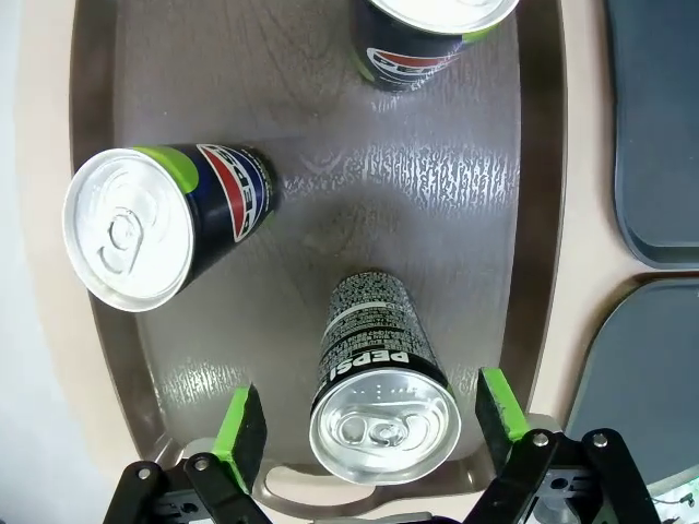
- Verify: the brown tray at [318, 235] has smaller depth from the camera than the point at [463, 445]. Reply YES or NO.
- YES
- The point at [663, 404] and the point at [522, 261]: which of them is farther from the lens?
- The point at [663, 404]
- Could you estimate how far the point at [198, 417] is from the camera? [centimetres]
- 27.4 centimeters
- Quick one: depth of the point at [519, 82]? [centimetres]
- 19.4 centimeters
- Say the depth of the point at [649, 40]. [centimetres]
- 17.8 centimeters
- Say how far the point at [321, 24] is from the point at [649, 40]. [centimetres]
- 22.1 centimeters
